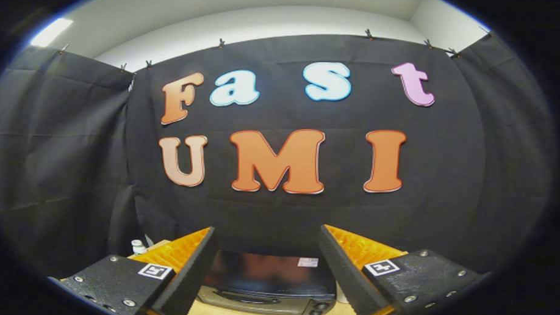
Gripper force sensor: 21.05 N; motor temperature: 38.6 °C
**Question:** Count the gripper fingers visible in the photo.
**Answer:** There are two gripper fingers.

**Question:** Which is at less depth: the spot at <283, 264> or the spot at <185, 143>?
**Answer:** spot at <283, 264>

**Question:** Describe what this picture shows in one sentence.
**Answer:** A two-fingered gripper points toward a dark, shiny object on a table, in front of a black curtain with colourful letters spelling "Fast UMI".

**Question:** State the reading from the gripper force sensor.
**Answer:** The gripper force sensor reads 21.05 N.

**Question:** Of the two, the spot at <218, 77> and the small white bottle at <138, 246>, which one is farther back?
**Answer:** spot at <218, 77>

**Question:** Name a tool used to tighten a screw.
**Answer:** A screwdriver.

